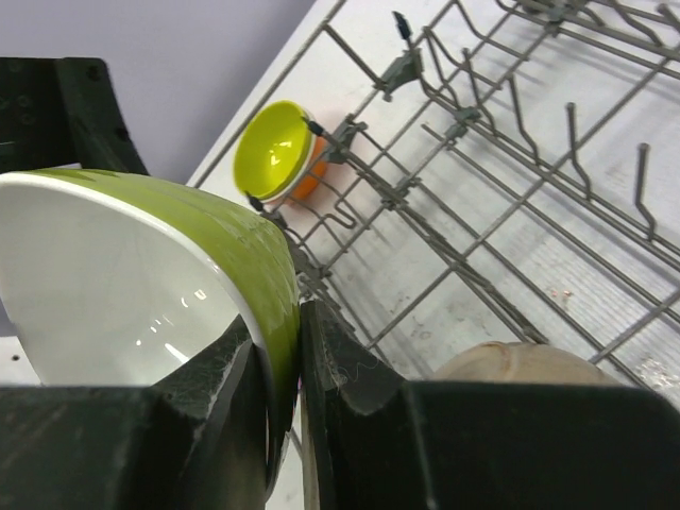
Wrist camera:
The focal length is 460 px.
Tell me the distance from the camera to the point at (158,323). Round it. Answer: approximately 0.17 metres
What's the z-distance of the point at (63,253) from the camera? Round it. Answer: approximately 0.14 metres
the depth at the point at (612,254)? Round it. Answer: approximately 0.33 metres
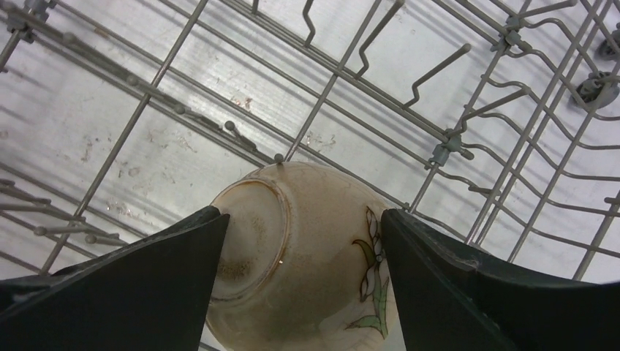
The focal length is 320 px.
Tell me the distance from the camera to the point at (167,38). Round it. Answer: approximately 0.26 metres
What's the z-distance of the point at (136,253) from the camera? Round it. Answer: approximately 0.09 metres
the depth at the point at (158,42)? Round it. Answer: approximately 0.26 metres
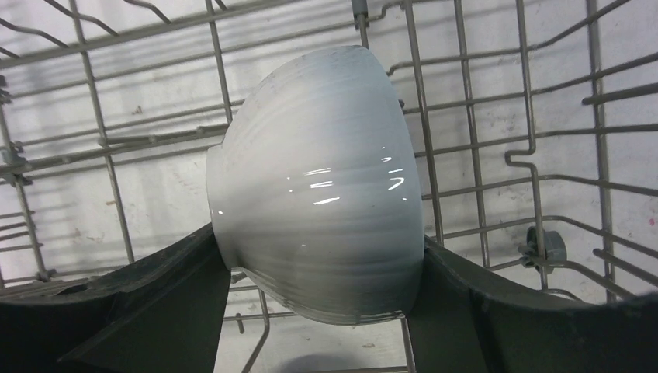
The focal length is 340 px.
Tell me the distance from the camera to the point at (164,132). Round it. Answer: approximately 0.30 metres
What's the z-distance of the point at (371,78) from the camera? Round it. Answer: approximately 0.11 metres
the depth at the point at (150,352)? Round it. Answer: approximately 0.08 metres
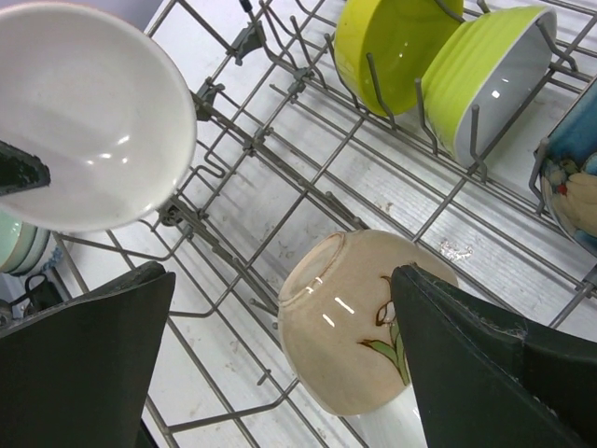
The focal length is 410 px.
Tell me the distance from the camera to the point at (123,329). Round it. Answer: approximately 0.11 metres
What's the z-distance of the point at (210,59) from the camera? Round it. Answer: approximately 0.55 metres
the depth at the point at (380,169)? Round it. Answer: approximately 0.39 metres
